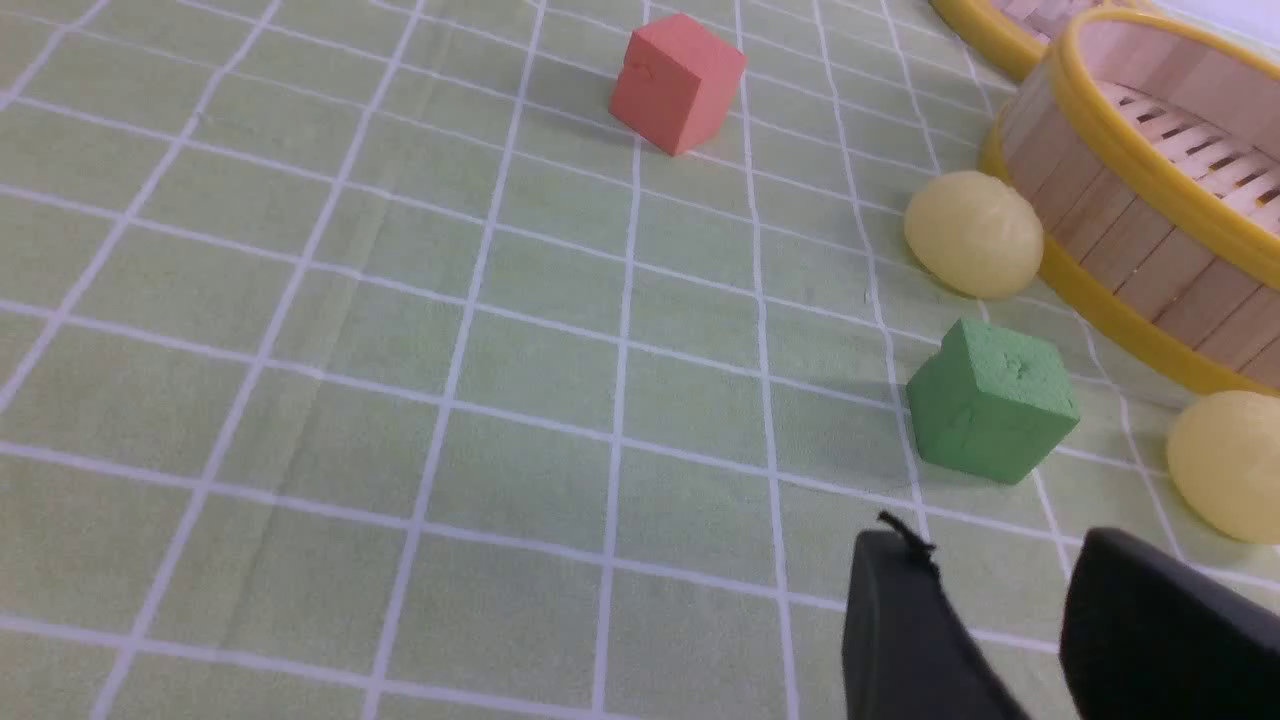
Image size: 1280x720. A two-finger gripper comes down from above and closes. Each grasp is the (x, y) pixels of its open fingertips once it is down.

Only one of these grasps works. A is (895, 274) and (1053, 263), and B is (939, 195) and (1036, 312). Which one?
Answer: B

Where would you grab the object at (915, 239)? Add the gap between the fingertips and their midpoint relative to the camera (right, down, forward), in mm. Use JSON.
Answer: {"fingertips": [[891, 194], [1024, 310]], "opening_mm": 72, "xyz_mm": [124, -49, 363]}

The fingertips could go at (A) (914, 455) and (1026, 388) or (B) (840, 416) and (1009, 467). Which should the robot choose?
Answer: A

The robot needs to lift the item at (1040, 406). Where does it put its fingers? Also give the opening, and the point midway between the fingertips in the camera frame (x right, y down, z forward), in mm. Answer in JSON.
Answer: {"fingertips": [[881, 390], [1065, 459]], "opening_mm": 66, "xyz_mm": [107, 18, 294]}

